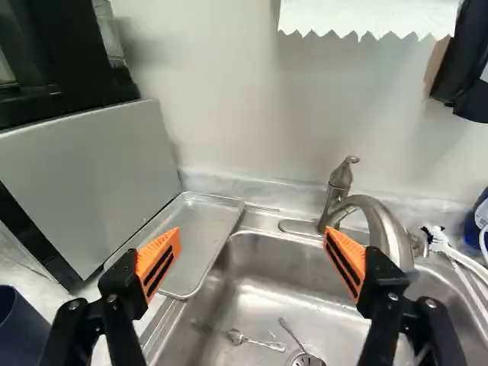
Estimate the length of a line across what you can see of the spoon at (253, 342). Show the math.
Physical span: about 15.3 cm
Edges: (226, 334), (283, 351)
Apparent span = sqrt((283 - 226)^2 + (351 - 334)^2) = 59 px
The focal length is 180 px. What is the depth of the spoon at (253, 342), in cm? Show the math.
Distance = focal length * physical span / apparent span = 180 * 15.3 / 59 = 46.7 cm
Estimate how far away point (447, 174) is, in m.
0.44
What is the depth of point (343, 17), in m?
0.21
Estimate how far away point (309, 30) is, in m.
0.22
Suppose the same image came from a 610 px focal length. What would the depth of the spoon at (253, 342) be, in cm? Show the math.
Distance = focal length * physical span / apparent span = 610 * 15.3 / 59 = 158.2 cm
